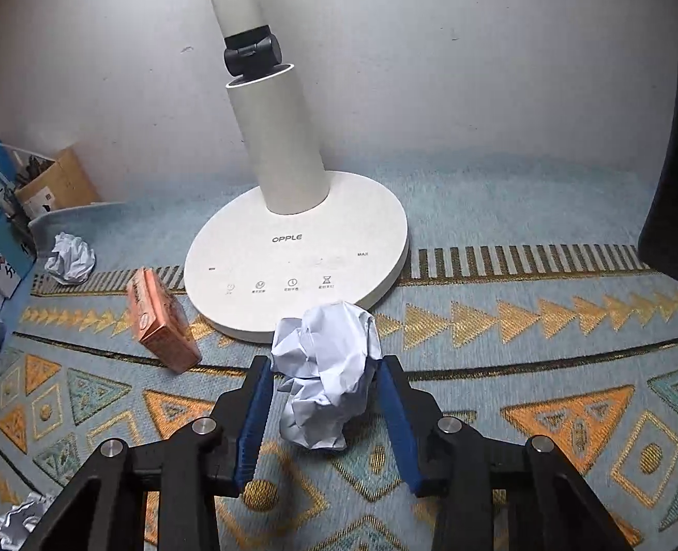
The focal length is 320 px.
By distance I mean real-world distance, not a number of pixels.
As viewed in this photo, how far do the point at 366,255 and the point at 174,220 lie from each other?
0.209 metres

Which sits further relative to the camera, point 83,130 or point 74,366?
point 83,130

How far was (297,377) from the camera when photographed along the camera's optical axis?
0.108 meters

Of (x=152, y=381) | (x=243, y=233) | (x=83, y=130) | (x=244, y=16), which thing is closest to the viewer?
(x=244, y=16)

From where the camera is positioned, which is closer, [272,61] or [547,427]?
[547,427]

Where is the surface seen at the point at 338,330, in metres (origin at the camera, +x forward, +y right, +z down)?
(0.110, 0.000, 0.019)

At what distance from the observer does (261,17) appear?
134 millimetres

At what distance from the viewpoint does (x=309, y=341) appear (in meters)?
0.108

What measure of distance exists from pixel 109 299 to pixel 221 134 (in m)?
0.177

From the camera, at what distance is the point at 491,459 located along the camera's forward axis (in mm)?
65

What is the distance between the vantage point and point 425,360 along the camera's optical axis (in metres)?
0.148

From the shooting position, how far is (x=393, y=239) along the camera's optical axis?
0.185 m

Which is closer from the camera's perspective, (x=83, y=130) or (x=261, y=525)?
(x=261, y=525)

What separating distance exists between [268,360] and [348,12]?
231mm

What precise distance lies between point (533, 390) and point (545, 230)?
120 millimetres

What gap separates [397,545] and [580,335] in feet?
0.453

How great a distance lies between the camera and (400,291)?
7.04 inches

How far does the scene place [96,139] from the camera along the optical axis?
25.1 cm

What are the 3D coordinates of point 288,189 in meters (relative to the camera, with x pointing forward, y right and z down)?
(0.207, -0.033, -0.058)

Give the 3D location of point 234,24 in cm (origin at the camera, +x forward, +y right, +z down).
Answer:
(13.2, -5.7, -14.4)

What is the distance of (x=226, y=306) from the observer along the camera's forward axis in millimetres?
172

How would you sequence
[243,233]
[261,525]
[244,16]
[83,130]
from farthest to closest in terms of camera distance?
[83,130]
[243,233]
[244,16]
[261,525]

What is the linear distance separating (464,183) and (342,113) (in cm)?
11.3
